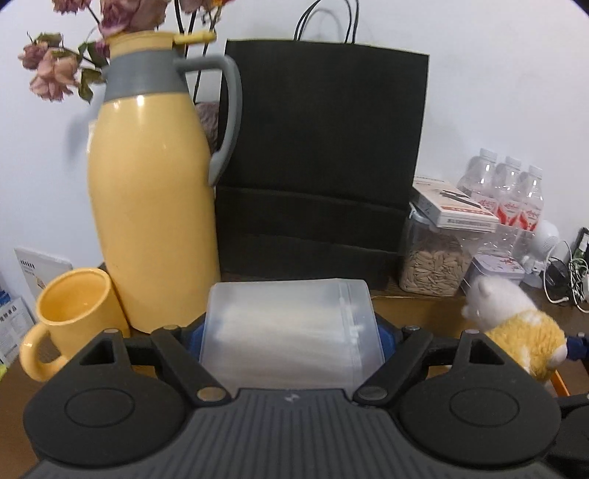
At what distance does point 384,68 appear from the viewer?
0.834ft

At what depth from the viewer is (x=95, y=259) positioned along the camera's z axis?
59.2 centimetres

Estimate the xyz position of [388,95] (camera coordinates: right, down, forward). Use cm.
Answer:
(11.1, -17.2, 26.8)

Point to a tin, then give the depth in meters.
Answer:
(493, 268), 0.333 meters

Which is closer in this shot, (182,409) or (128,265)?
(182,409)

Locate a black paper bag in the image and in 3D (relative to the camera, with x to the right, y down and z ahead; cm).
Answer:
[320,158], at (3.4, -10.7, 32.2)

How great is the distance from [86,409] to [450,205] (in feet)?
1.167

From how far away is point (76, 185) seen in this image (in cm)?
49.6

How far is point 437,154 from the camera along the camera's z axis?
395mm

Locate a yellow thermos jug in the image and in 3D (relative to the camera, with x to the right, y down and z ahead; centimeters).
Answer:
[151,206], at (-12.3, -3.5, 21.6)

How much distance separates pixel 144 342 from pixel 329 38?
1.454 feet

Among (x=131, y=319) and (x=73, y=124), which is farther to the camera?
(x=73, y=124)

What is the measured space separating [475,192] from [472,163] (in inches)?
2.25

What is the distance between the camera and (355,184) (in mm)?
327

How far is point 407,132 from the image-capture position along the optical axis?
0.281m

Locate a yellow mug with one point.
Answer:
[70, 320]

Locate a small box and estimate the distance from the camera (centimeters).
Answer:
[457,210], 27.9 centimeters

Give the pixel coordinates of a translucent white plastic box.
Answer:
[290,327]

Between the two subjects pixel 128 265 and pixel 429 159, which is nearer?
pixel 128 265

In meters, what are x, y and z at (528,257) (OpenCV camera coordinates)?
(0.488, 0.023, 0.411)

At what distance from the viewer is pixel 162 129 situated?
0.202 m

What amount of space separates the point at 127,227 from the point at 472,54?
21.54 inches

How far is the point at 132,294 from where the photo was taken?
0.808ft
